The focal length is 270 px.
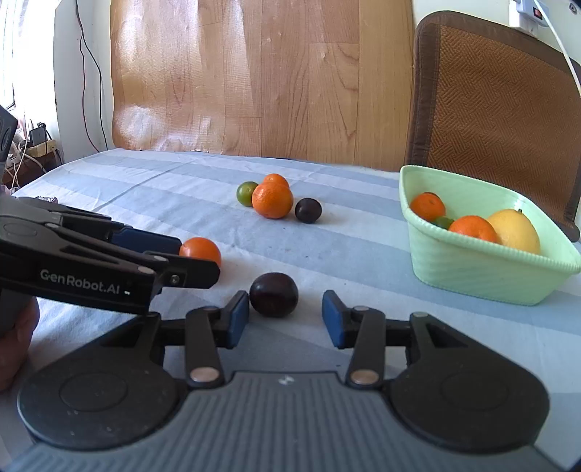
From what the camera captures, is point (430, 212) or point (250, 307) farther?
point (430, 212)

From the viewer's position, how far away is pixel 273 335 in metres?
0.147

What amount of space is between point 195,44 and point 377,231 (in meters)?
0.525

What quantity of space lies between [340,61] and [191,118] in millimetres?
344

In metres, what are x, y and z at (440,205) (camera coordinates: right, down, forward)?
(0.151, -0.027, 0.230)

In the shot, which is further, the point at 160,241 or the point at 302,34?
the point at 302,34

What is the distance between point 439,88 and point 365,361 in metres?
0.426

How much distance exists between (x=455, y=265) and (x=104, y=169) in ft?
1.893

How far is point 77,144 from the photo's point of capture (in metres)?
0.631

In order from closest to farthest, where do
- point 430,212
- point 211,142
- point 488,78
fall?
point 430,212 → point 488,78 → point 211,142

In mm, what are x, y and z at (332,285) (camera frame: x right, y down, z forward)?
(34, 36, 184)

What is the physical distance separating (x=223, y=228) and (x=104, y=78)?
0.745 m

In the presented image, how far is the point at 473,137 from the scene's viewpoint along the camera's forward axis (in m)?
0.333

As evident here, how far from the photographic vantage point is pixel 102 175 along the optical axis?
0.408 m

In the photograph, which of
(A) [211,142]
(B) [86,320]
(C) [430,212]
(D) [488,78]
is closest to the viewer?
(B) [86,320]

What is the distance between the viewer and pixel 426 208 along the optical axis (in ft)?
0.766

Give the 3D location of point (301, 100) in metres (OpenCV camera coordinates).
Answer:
(0.032, -0.236, 0.441)

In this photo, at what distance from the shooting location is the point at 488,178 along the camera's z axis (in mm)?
359

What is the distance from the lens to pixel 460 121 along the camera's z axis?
332 mm

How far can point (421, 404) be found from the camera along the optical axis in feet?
0.135

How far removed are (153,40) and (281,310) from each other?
679 mm

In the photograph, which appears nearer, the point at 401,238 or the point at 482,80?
the point at 401,238

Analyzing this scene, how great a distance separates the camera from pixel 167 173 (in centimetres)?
40.1
